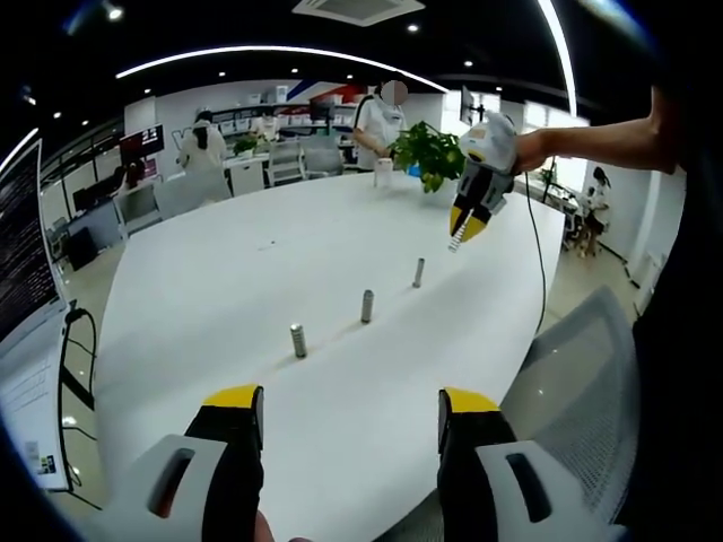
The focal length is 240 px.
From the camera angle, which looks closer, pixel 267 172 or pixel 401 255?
pixel 401 255

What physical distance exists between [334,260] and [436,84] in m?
6.502

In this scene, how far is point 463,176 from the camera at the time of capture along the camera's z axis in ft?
1.053

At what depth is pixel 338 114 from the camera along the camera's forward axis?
15.538ft

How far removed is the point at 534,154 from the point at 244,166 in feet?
9.850

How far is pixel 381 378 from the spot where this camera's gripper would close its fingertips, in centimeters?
18.5

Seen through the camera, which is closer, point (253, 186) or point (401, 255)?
point (401, 255)

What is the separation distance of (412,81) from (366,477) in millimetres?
7021

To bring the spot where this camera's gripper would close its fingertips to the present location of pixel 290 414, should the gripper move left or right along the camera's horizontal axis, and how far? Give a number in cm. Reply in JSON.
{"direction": "left", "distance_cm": 7.9}

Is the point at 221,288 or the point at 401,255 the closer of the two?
the point at 221,288

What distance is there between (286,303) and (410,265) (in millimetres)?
271

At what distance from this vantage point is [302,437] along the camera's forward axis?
217 mm

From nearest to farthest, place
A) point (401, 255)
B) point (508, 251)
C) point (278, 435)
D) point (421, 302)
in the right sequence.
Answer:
point (278, 435)
point (421, 302)
point (401, 255)
point (508, 251)

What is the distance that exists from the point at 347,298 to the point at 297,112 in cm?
607.2

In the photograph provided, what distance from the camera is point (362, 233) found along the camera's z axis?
635 mm

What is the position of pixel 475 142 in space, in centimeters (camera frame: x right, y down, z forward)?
(15.1, -17.6, 23.9)

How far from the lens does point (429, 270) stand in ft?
1.631

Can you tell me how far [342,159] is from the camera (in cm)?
232.9

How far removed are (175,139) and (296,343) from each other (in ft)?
19.670

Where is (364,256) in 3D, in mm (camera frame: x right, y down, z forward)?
(19, -55, 534)

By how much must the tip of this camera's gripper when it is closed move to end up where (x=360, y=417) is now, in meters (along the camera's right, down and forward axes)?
(0.002, 0.097, 0.127)

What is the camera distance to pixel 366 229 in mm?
657

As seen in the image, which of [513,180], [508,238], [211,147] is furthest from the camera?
[211,147]

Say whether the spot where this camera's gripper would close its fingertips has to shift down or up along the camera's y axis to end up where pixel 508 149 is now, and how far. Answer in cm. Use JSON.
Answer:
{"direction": "up", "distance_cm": 22.5}

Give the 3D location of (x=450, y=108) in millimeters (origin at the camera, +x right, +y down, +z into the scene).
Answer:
(2375, -4351, 4533)

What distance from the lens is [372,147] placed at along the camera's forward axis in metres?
1.402

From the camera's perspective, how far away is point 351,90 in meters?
4.888
